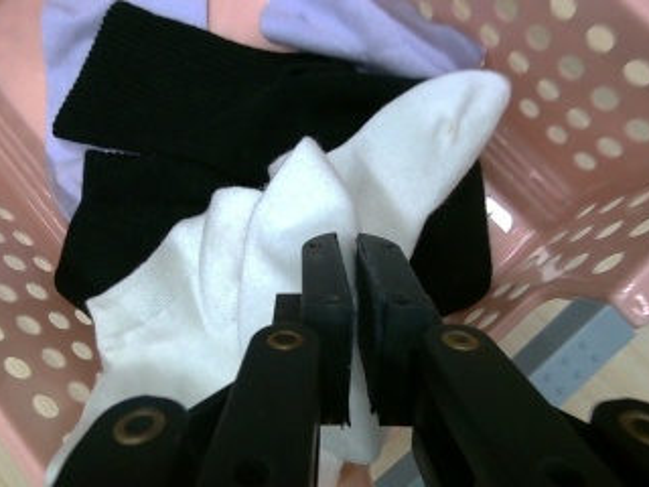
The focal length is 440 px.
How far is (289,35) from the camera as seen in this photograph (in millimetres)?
192

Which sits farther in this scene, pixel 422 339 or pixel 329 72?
pixel 329 72

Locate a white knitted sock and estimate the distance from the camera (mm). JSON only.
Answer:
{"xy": [286, 234], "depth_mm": 119}

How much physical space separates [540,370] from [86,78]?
21.7 centimetres

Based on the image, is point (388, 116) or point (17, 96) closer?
point (388, 116)

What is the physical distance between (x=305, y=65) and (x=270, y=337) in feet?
0.443

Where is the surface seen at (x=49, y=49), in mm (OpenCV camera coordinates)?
(-132, -93, 206)

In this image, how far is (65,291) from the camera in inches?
6.81

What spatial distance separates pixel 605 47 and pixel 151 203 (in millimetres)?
165

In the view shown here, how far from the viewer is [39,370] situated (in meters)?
0.138

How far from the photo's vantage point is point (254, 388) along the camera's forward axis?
0.060 m

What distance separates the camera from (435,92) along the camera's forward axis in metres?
0.143

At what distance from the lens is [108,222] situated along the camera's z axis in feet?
0.563

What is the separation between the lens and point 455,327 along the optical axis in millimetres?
75

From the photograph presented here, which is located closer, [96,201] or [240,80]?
[96,201]

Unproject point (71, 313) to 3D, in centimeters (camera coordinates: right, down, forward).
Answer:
(-10.2, 2.8, 17.4)

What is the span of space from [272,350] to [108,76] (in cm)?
18.7

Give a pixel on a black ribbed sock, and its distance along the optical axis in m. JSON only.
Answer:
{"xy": [175, 122], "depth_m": 0.188}

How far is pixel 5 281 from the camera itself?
6.13 inches
